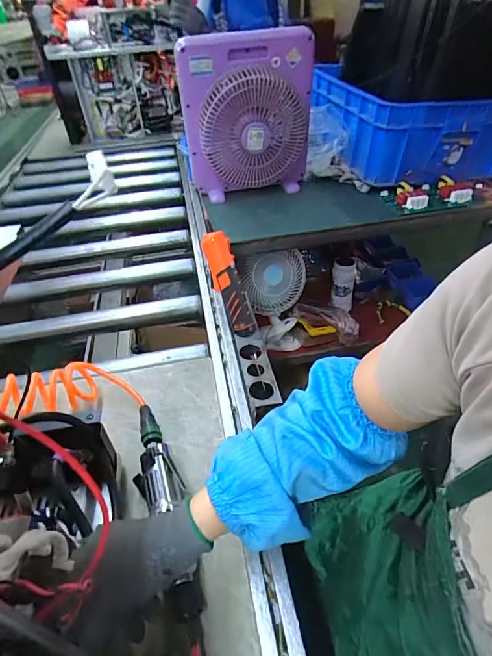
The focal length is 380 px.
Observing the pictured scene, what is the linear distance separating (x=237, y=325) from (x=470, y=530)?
507 mm

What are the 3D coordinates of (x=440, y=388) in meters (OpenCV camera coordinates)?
(0.139, 0.043, 0.272)

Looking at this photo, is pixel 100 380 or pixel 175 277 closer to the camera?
pixel 100 380

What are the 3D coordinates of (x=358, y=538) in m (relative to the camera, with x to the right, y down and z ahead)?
(0.148, 0.277, 0.501)

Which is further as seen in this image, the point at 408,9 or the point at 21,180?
the point at 21,180

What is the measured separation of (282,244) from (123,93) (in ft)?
3.225

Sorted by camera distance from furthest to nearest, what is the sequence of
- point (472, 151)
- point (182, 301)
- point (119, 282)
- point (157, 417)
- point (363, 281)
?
point (363, 281)
point (472, 151)
point (119, 282)
point (182, 301)
point (157, 417)

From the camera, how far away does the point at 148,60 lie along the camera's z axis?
4.478 ft

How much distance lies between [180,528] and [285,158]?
88.5 centimetres

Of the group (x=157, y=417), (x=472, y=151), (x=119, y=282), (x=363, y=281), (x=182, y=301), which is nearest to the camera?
(x=157, y=417)

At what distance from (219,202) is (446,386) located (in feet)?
2.817

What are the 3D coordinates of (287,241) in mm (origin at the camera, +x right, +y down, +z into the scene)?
(97, -202, 898)

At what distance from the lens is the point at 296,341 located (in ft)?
3.793

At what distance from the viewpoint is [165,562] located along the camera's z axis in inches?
12.68

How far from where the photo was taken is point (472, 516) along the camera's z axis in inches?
9.33

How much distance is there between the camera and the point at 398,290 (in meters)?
1.300

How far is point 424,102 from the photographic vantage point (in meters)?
0.876

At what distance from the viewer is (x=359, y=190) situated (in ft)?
3.313

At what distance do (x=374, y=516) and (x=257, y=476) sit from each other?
0.263 m

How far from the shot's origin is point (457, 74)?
2.909 feet

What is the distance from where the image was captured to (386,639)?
43.5 centimetres

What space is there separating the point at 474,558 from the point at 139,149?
1.599 meters

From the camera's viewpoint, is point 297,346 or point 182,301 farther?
point 297,346
